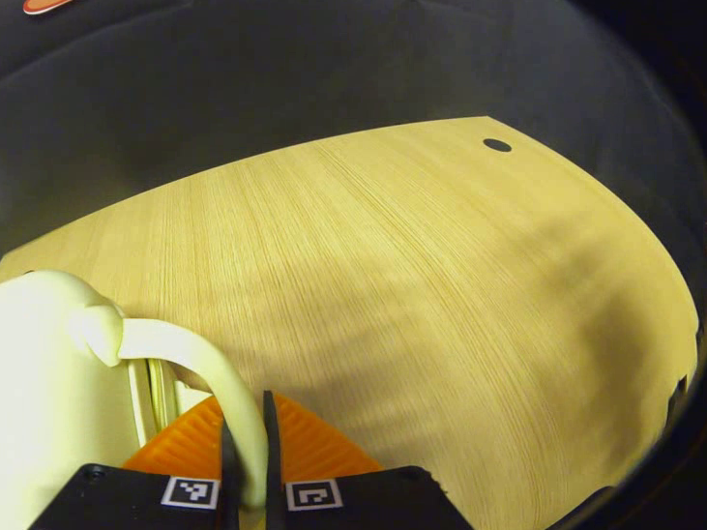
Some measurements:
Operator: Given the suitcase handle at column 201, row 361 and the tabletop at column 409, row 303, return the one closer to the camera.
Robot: suitcase handle
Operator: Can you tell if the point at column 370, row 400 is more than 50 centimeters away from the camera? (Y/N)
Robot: N
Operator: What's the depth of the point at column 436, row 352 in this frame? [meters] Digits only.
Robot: 0.244
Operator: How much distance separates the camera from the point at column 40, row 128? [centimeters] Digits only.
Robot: 20.6
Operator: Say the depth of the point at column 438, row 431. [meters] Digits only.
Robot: 0.196
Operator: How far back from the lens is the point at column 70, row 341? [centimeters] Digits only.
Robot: 10.3
